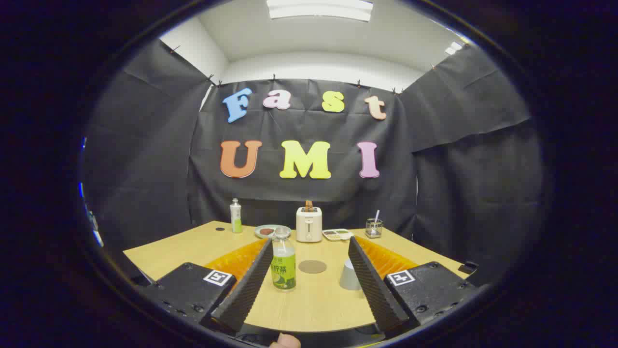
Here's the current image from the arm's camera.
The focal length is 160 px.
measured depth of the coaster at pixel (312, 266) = 43.3 centimeters
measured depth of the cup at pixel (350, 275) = 28.9 centimeters
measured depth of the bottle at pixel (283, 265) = 27.4 centimeters
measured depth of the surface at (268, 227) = 85.3 centimeters
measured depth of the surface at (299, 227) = 69.6 centimeters
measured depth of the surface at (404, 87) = 124.6 centimeters
